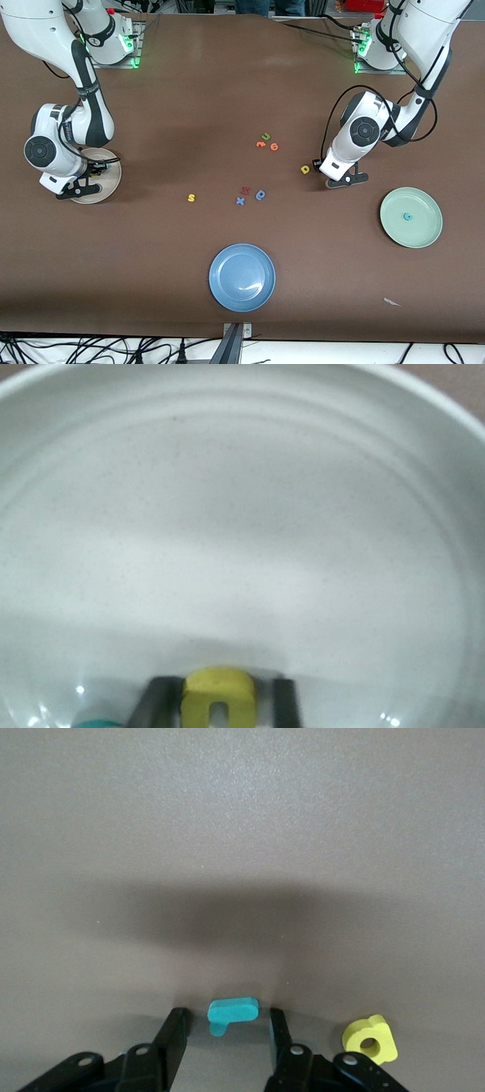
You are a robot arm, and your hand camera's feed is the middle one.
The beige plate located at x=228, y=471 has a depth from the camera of 5.3 in.
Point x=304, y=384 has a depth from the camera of 4.7 in.
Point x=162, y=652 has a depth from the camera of 6.1 in.
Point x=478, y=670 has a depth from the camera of 6.1 in.
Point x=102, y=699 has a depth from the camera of 6.3 in.
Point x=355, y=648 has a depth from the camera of 6.2 in.
